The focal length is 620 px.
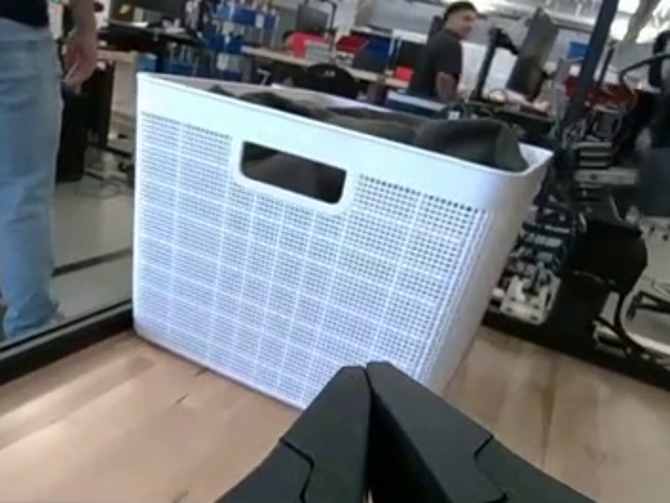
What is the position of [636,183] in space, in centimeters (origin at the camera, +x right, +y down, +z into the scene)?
(26.3, -5.9, 54.9)

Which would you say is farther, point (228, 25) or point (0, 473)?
point (228, 25)

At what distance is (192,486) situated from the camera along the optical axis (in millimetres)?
371

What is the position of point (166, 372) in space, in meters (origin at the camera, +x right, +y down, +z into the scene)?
(-0.137, 0.098, 0.488)

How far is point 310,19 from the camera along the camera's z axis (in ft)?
17.83

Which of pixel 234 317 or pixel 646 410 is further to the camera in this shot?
pixel 646 410

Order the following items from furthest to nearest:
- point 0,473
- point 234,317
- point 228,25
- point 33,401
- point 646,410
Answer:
1. point 228,25
2. point 646,410
3. point 234,317
4. point 33,401
5. point 0,473

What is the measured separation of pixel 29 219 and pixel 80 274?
47.36 inches

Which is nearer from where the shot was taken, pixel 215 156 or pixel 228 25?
pixel 215 156

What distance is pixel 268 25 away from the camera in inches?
211.80

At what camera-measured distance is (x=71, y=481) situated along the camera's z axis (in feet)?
1.16

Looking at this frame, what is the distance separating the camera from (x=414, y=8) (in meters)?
5.31

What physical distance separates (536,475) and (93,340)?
1.632 feet

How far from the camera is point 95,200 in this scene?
4004 millimetres

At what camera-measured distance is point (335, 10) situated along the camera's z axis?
5.46 metres

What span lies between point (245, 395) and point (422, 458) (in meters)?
0.43

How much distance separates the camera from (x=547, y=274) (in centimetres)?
76.5

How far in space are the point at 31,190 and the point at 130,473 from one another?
1567 mm

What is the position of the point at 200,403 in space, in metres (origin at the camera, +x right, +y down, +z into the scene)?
(-0.103, 0.115, 0.458)

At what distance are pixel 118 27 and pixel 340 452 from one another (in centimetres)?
508.6

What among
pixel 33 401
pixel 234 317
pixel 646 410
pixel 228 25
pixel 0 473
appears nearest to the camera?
pixel 0 473

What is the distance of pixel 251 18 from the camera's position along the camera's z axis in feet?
17.42

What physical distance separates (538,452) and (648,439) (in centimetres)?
13.7
